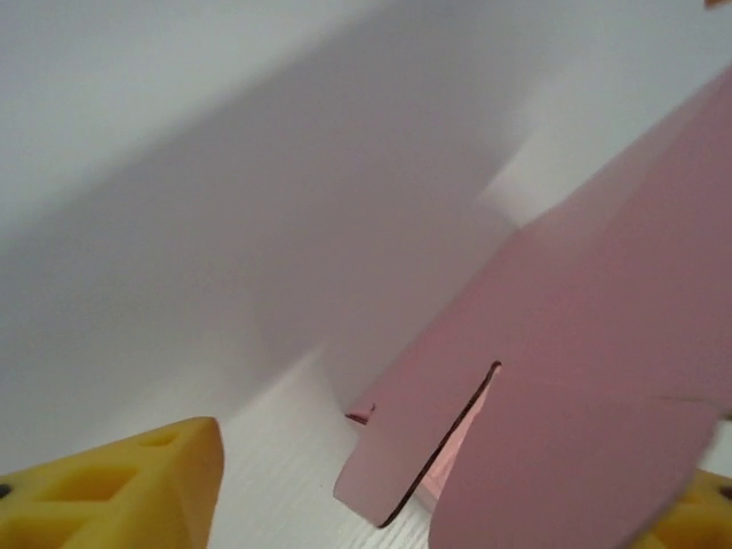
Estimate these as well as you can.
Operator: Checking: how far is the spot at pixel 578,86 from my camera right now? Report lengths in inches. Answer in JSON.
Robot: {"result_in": 13.2}
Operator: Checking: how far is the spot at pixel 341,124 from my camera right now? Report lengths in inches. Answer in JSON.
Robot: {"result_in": 10.1}
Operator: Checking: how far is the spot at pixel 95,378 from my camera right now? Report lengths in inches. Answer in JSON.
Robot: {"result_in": 7.3}
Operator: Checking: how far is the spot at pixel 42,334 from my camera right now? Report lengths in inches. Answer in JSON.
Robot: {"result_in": 7.2}
